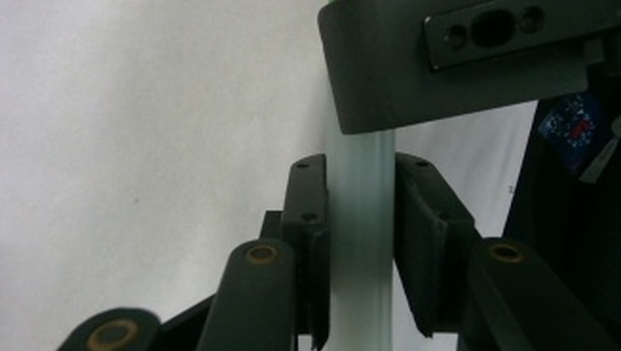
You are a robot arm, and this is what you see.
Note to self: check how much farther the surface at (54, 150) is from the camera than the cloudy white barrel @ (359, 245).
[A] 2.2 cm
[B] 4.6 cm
[B] 4.6 cm
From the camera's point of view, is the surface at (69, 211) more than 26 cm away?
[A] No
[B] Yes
[A] No
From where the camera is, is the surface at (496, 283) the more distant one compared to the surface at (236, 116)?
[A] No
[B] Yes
[A] No
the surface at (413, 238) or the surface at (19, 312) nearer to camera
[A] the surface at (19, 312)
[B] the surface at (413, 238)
[B] the surface at (413, 238)
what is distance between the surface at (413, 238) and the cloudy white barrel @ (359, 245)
1.1 cm
